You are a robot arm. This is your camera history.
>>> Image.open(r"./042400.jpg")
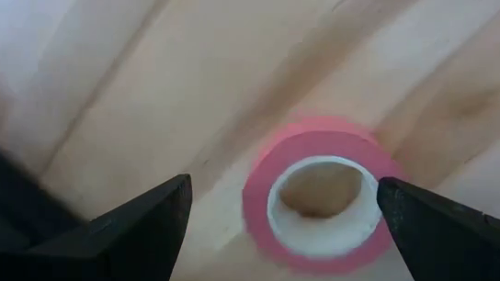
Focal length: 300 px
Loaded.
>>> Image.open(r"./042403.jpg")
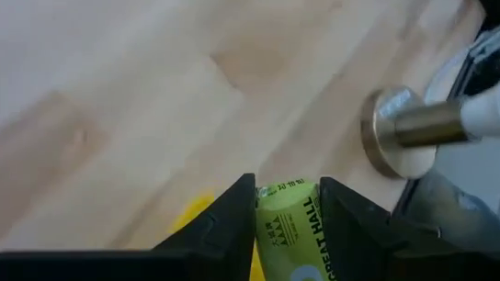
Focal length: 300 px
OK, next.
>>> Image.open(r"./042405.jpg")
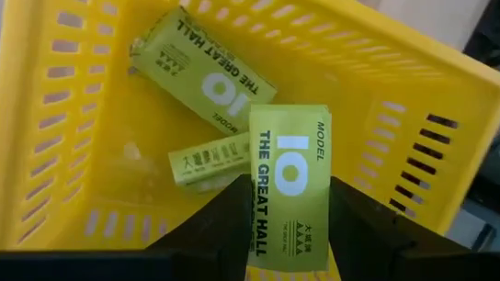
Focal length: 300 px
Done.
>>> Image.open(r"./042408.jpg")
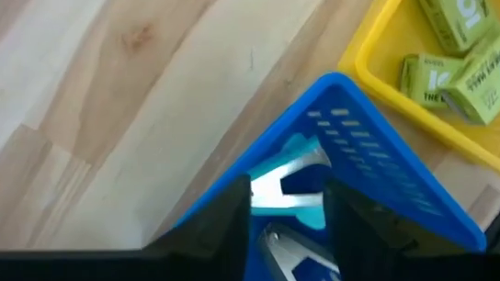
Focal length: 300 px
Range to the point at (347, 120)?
From the viewpoint of this photo, the point at (347, 120) is 13.2 cm away.

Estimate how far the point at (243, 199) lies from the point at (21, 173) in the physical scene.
The distance of the point at (21, 173) from the point at (243, 199) is about 14.0 cm.

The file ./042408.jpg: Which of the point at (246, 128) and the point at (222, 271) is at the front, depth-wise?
Weighing the point at (246, 128) against the point at (222, 271) for camera distance, the nearer is the point at (222, 271).

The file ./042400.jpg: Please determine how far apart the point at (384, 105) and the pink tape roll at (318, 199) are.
The actual distance between the point at (384, 105) and the pink tape roll at (318, 199) is close to 5.3 cm.

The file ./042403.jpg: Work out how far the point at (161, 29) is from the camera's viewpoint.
The distance from the camera to the point at (161, 29) is 21.9 cm.

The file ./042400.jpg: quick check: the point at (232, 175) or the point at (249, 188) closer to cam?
Of the point at (249, 188) and the point at (232, 175), the one nearer the lens is the point at (249, 188).

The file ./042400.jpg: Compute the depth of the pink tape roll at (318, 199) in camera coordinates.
The picture puts the pink tape roll at (318, 199) at a depth of 14.4 cm.

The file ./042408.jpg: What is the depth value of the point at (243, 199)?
The distance from the camera to the point at (243, 199) is 8.7 cm.

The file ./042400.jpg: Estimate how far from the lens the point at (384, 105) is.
The z-distance from the camera to the point at (384, 105) is 12.6 cm.

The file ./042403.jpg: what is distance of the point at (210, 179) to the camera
The point at (210, 179) is at a depth of 22.2 cm.

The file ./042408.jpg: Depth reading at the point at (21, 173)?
In camera coordinates, the point at (21, 173) has a depth of 16.1 cm.

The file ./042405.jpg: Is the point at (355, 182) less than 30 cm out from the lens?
Yes

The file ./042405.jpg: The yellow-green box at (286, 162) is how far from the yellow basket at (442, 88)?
The yellow-green box at (286, 162) lies at a distance from the yellow basket at (442, 88) of about 8.0 cm.

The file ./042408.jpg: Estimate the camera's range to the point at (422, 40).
The distance from the camera to the point at (422, 40) is 17.5 cm.

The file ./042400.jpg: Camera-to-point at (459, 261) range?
Seen from the camera, the point at (459, 261) lies at a depth of 6.9 cm.

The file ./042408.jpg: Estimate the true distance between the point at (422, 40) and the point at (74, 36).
A string stretched from the point at (422, 40) to the point at (74, 36) would measure 19.6 cm.

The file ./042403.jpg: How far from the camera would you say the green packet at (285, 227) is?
The green packet at (285, 227) sits 9.1 cm from the camera.

